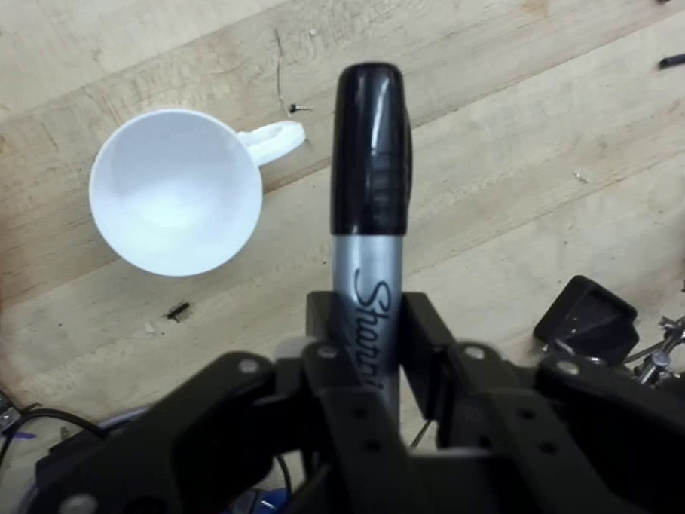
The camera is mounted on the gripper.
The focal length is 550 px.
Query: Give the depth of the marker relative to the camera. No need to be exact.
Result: 16 cm
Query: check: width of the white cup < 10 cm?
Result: yes
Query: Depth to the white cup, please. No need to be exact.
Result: 29 cm
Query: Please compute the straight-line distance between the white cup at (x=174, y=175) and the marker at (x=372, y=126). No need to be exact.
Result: 16 cm
